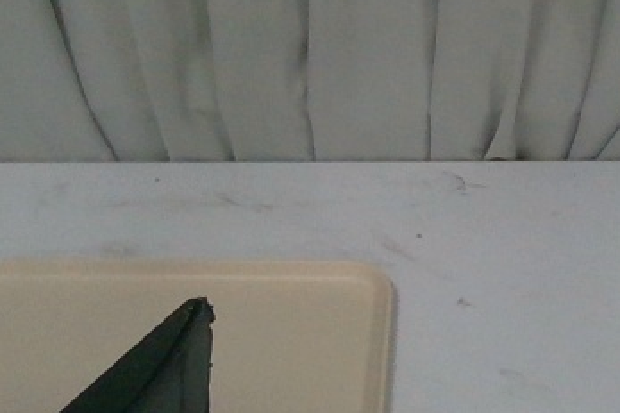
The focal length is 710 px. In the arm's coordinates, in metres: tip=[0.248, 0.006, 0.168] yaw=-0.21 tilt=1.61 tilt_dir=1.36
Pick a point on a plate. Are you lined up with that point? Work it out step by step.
Plate: at (281, 324)
Where the gripper would land if lowered vertically: below the image
Error right in the image ≈ -0.100 m
Error up in the image ≈ 0.270 m
Image right, in the arm's axes = (cos(yaw), sin(yaw)) = (cos(-0.21), sin(-0.21)) = (0.978, -0.208)
Image up, in the arm's axes = (-sin(yaw), cos(yaw)) = (0.208, 0.978)
Move = error right × image right + error up × image up = -0.100 × (0.978, -0.208) + 0.270 × (0.208, 0.978) = (-0.042, 0.285) m
New position = tip + move = (0.248, 0.006) + (-0.042, 0.285) = (0.206, 0.291) m
Length of the move = √((-0.042)² + 0.285²) = 0.288 m
Lined up (within 0.02 m)? 0.288 ≥ 0.02, so no
